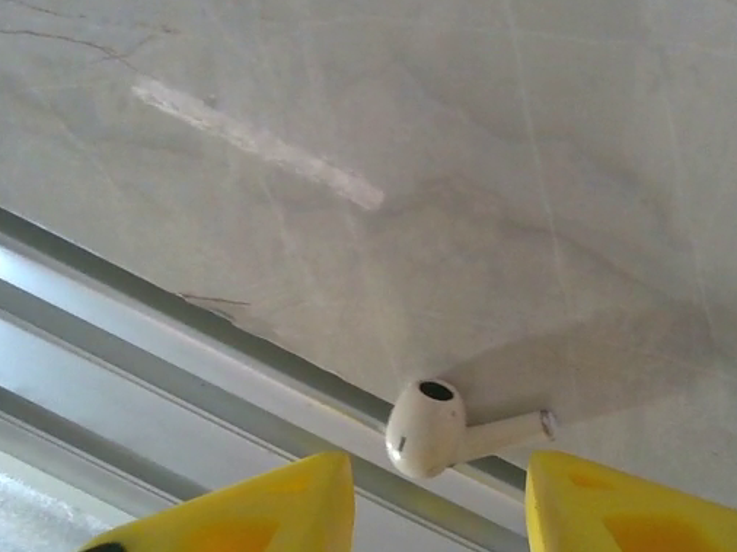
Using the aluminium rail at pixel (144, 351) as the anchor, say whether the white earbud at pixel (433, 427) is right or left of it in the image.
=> right
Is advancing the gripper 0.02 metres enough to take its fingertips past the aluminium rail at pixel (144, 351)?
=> no
